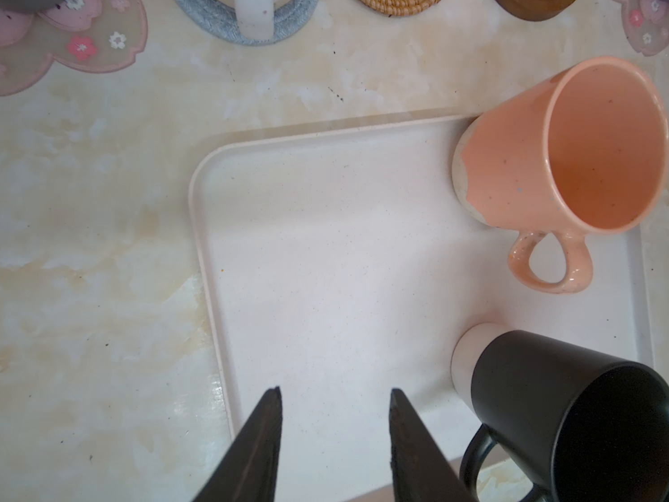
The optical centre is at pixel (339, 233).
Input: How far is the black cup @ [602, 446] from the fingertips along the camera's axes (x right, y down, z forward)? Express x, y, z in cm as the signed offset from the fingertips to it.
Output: (16.9, 7.7, 9.5)
